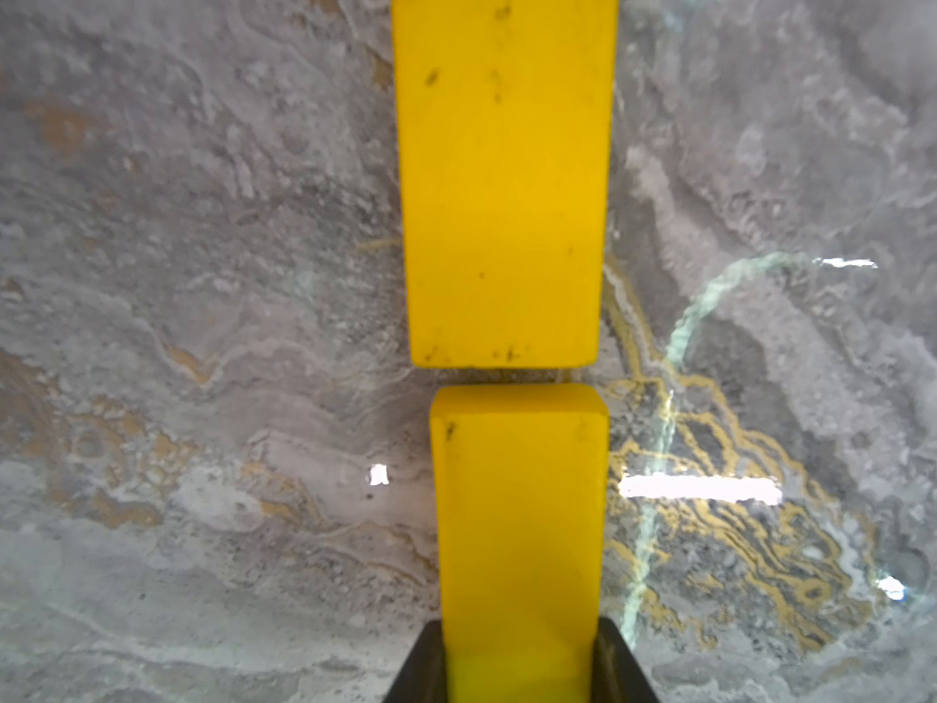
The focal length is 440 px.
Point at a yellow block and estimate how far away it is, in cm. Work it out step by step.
Location: (501, 67)
Edges: (401, 183), (606, 183)
Apparent size = 606 - 401 = 205 px
True size ≈ 2.9 cm
Distance = focal length * true size / apparent size = 440 * 2.9 / 205 = 6.2 cm
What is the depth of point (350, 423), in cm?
8.7
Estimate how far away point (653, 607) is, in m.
0.10
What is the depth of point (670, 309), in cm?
8.4
